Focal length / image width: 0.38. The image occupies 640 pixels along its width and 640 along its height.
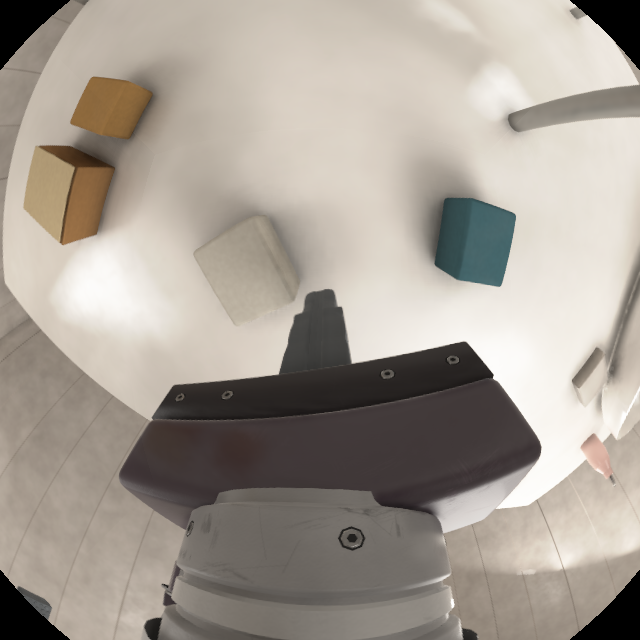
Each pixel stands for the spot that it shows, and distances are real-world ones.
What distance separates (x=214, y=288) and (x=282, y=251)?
0.067 meters

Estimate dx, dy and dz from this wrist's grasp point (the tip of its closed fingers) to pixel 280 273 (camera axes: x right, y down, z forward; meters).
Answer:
(-0.032, -0.024, -0.005)

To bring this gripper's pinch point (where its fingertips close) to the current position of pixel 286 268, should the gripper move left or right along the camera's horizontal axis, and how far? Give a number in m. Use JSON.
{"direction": "left", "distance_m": 0.030}

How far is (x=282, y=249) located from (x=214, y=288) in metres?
0.069

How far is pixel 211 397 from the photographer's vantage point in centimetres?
7.3

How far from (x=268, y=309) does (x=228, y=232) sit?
0.068 meters

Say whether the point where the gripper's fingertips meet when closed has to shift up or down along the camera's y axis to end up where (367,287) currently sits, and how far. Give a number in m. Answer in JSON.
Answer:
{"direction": "up", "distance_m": 0.020}

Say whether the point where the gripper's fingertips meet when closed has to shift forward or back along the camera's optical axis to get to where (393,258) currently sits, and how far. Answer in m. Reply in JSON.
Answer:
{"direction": "forward", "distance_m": 0.036}

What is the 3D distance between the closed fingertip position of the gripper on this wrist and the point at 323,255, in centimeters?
6.1

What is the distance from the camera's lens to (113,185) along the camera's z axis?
0.180 meters

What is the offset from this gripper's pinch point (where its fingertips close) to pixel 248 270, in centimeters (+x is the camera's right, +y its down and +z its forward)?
(-5.6, -2.6, -0.7)

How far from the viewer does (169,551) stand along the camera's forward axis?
2.287 ft

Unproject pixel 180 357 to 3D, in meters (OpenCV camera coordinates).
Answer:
(-0.181, 0.049, 0.280)

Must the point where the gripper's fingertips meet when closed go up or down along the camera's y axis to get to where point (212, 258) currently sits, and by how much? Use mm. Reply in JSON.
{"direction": "up", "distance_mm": 37}

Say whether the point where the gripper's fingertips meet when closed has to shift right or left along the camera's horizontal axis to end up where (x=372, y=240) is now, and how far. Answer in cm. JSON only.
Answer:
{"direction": "right", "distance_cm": 4.6}

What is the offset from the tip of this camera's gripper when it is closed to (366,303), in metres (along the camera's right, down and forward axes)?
(0.045, -0.005, 0.057)

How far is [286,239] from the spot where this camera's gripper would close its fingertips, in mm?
77

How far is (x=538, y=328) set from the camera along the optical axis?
0.251 m

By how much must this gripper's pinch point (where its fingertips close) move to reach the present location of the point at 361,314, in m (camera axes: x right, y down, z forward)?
(0.040, 0.006, 0.062)

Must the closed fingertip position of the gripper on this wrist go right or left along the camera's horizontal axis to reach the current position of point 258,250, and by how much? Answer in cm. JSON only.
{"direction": "left", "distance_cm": 4.7}
